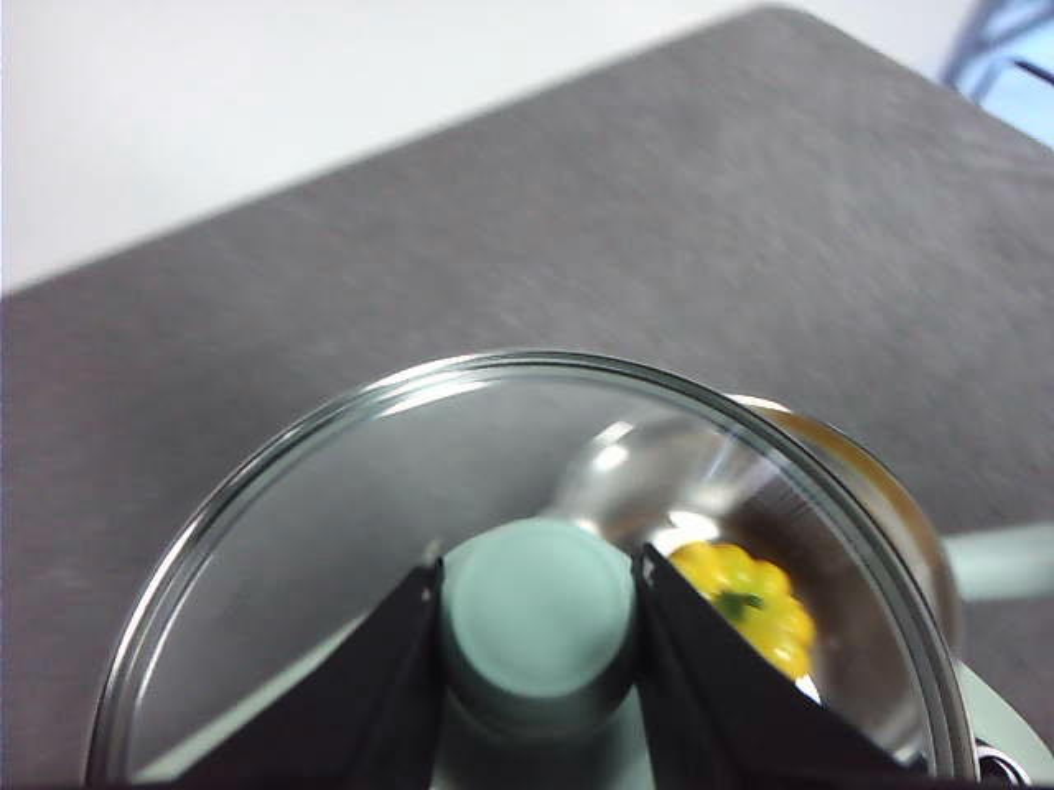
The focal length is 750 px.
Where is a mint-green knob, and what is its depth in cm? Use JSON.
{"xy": [539, 613], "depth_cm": 10.7}
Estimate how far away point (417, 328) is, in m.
0.525
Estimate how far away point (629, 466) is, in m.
0.178
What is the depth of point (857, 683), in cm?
15.1
